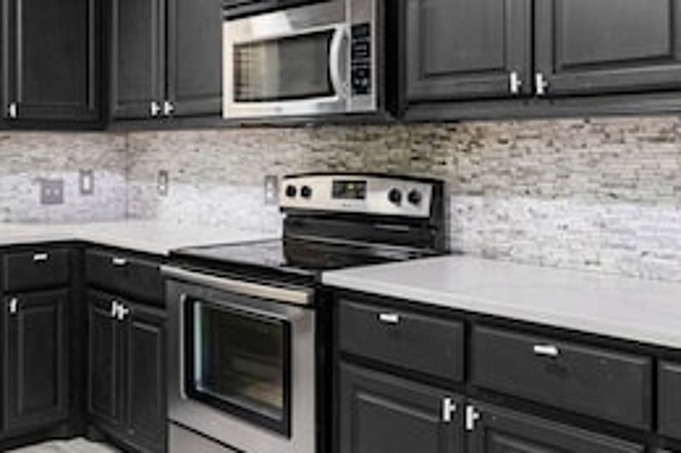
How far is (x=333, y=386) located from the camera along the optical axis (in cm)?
261

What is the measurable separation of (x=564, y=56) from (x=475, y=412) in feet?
3.17

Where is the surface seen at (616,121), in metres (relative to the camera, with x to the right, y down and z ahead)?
(0.80, -0.32, 2.59)

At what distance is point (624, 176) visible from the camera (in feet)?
8.48

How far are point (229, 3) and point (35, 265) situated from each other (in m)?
1.40

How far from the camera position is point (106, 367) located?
3.59 meters

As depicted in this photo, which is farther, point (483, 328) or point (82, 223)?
point (82, 223)

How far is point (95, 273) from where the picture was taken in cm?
362

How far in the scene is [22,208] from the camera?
13.7ft

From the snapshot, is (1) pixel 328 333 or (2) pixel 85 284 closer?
(1) pixel 328 333

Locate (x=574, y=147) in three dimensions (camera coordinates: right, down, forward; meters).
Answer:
(0.71, -0.25, 2.70)

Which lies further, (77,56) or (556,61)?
(77,56)

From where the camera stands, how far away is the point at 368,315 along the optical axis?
2478 mm

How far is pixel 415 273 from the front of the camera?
102 inches

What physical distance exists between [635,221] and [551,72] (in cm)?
52

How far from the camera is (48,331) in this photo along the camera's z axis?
362 centimetres

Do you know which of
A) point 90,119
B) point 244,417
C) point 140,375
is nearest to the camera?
point 244,417

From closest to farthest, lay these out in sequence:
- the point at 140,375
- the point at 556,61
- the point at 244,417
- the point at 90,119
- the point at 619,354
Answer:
the point at 619,354 → the point at 556,61 → the point at 244,417 → the point at 140,375 → the point at 90,119

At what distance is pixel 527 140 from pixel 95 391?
2138 millimetres

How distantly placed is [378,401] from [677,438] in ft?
2.71

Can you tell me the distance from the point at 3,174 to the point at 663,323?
3.24 m

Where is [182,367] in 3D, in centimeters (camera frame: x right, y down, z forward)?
(-58, 51, 309)

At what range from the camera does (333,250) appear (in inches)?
122
